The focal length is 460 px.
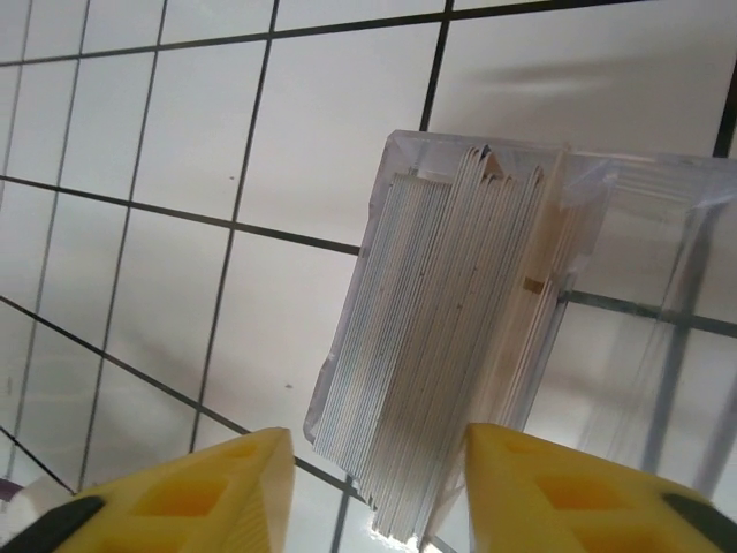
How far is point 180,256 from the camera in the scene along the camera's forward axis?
26.1 centimetres

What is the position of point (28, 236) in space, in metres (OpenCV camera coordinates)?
(-0.276, -0.036, 0.365)

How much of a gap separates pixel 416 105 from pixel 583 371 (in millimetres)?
120

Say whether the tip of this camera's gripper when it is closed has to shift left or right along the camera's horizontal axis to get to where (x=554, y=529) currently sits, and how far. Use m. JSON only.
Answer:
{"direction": "right", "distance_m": 0.021}

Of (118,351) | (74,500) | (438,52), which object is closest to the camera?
(74,500)

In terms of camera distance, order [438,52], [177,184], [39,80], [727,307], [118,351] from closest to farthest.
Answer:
[727,307]
[438,52]
[177,184]
[118,351]
[39,80]

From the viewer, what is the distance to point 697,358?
13.3 centimetres

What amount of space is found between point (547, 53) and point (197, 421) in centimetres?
23.7

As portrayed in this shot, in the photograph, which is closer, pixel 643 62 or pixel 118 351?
pixel 643 62

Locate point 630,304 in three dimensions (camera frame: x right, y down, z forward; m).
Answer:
(0.083, 0.007, 0.143)

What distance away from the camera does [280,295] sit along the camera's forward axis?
0.220 metres

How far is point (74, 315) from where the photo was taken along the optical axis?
1.049ft

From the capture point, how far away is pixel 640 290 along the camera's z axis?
0.466ft

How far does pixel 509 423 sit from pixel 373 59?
6.30 inches

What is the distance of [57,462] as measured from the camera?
0.321 metres

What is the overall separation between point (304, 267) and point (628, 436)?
0.143 metres

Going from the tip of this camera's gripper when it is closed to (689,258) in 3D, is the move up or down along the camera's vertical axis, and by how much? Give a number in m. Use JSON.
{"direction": "up", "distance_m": 0.041}

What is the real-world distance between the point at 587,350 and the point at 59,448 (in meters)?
0.352

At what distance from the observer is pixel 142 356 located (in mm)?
275

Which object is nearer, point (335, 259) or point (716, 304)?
point (716, 304)

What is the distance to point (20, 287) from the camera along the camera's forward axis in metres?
0.368

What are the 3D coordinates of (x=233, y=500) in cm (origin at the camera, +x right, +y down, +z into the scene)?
(-1.9, 3.1, 6.3)

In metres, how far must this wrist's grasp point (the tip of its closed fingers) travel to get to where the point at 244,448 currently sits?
0.028

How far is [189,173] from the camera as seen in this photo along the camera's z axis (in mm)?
261

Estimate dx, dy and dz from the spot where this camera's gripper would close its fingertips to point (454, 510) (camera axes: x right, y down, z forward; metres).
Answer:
(0.030, 0.051, 0.076)
